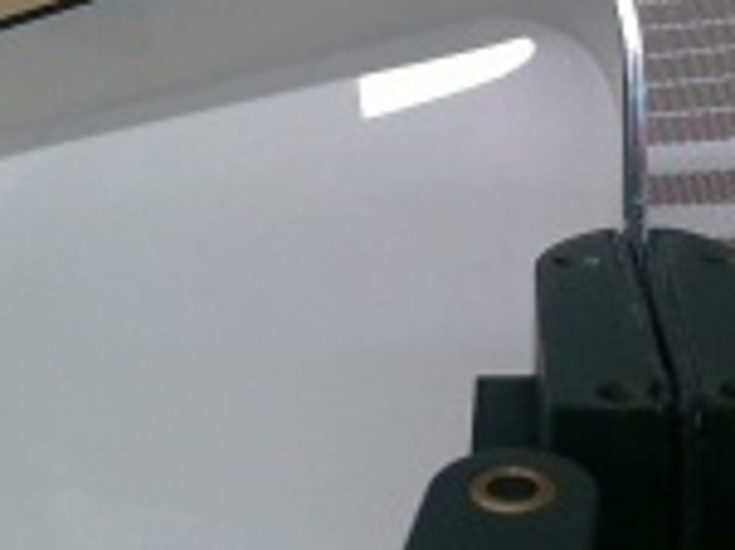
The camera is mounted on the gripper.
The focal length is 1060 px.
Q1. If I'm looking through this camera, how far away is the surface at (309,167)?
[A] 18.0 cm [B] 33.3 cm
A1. A

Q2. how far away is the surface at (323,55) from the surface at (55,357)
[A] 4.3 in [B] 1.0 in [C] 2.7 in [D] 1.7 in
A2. C

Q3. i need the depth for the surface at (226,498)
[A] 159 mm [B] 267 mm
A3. A

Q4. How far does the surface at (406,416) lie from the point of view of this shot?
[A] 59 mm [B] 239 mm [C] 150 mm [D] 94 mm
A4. C

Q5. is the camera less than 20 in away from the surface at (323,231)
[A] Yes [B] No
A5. A

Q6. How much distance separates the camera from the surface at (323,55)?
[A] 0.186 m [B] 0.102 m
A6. A

